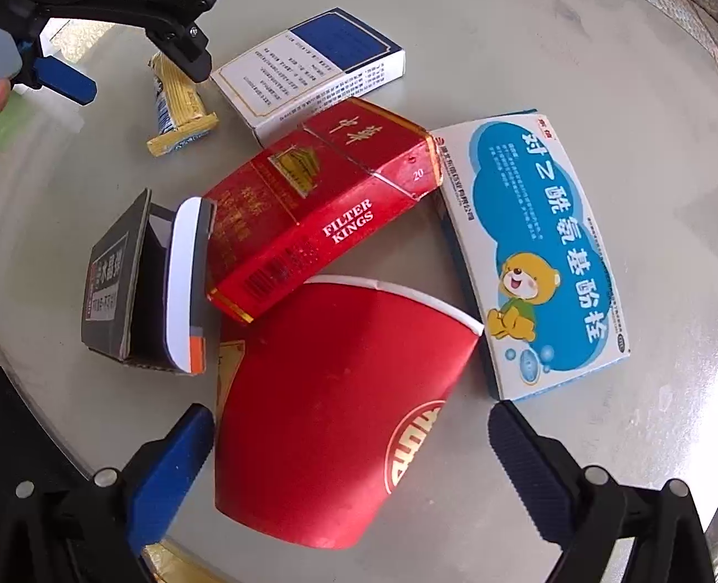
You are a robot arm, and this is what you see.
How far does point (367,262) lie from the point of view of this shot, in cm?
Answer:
13.8 cm
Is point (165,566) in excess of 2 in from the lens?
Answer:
yes
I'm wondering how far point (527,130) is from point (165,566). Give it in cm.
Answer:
27.8 cm
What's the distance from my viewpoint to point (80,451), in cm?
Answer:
13.3 cm
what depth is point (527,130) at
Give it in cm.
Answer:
11.9 cm
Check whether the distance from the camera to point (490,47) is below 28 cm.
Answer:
yes
